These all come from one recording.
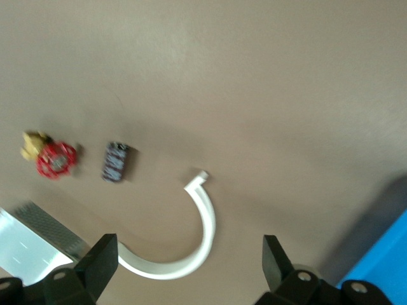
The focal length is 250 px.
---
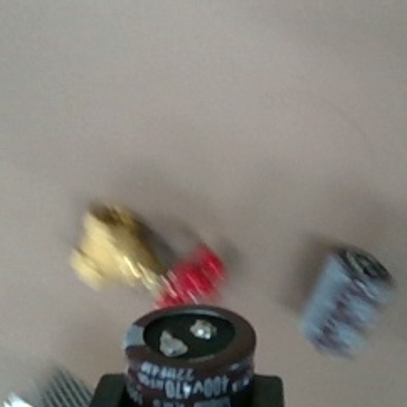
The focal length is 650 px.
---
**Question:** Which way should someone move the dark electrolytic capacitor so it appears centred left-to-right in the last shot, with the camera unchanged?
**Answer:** Left.

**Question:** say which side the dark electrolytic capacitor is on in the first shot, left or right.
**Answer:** Left.

